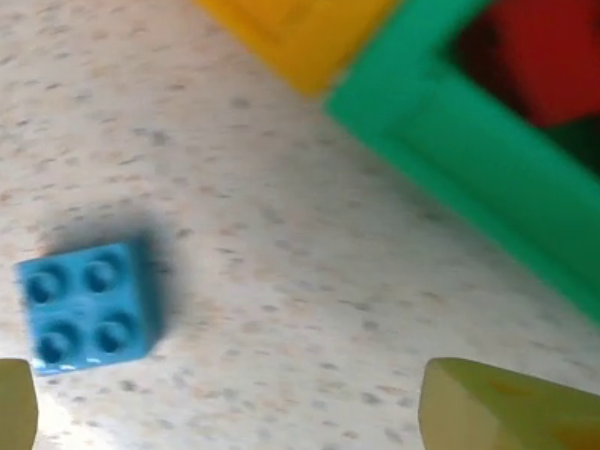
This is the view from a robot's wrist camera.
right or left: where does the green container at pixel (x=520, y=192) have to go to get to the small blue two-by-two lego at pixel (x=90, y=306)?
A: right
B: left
B
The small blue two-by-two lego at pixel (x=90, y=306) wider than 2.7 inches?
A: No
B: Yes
A
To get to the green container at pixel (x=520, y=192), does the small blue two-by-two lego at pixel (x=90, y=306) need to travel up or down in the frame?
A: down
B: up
B
